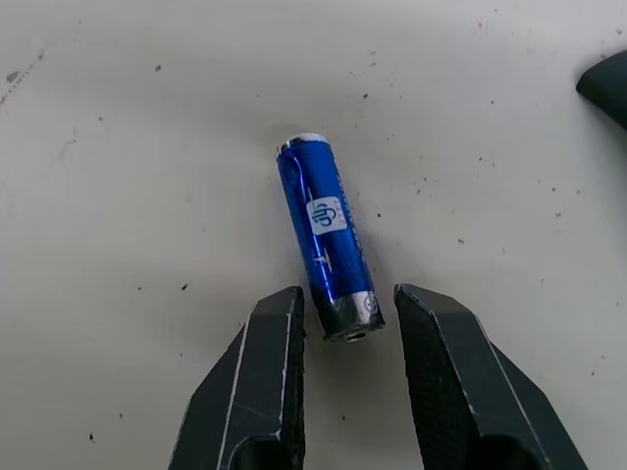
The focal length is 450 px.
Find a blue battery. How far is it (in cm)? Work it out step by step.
Position in the image: (342, 290)
Edge pixels: (297, 136), (357, 339)
Apparent size = sqrt((357 - 297)^2 + (339 - 136)^2) = 212 px
Actual size: about 4.7 cm
Distance = focal length * actual size / apparent size = 450 * 4.7 / 212 = 10.0 cm
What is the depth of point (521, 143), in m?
0.118
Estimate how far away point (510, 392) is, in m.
0.063
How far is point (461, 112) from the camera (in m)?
0.119
